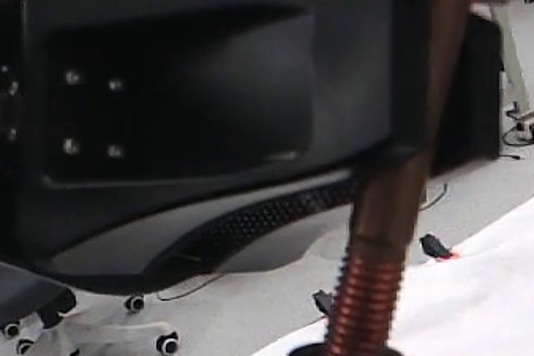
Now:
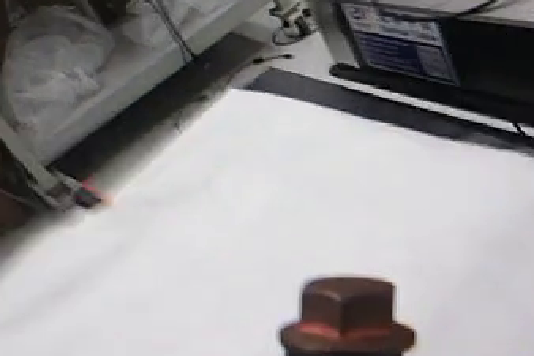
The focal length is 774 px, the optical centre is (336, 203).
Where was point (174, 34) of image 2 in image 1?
hidden
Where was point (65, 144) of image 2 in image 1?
hidden
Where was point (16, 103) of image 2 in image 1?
hidden
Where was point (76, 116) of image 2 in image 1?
hidden
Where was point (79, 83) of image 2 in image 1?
hidden
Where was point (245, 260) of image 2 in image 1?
out of view
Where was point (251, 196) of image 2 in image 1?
out of view
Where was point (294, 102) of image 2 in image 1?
out of view
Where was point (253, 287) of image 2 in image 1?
out of view
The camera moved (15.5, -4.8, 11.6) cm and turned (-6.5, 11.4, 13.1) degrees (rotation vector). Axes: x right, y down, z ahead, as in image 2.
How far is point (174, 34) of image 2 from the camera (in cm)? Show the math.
Match in image 1: hidden, so can't triangulate
Estimated depth ≈ 254.1 cm
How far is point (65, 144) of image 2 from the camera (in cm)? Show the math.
Match in image 1: hidden, so can't triangulate
Estimated depth ≈ 247.1 cm
